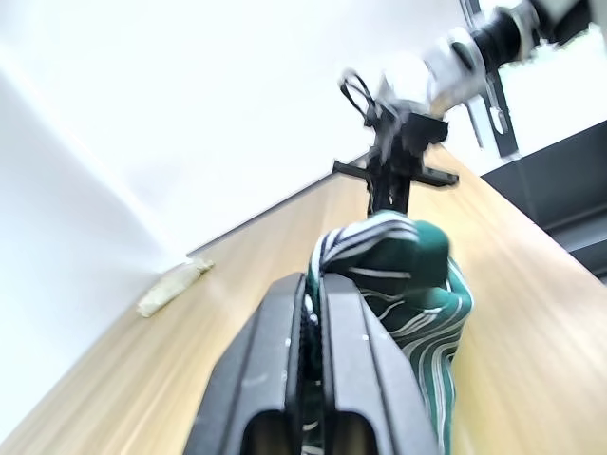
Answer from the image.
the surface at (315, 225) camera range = 0.609 metres
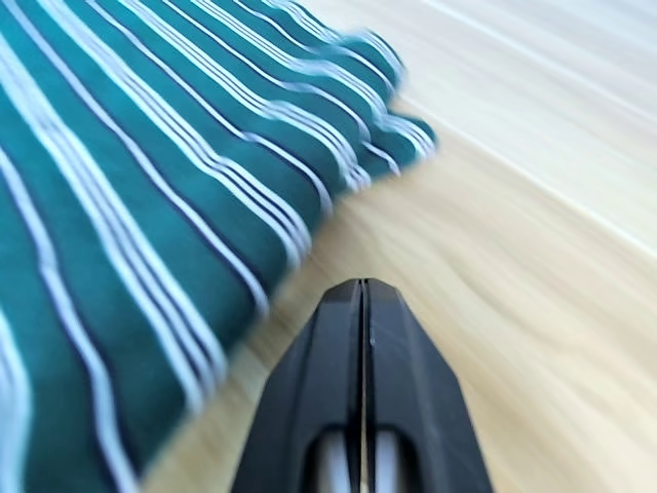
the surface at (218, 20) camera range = 0.187 metres
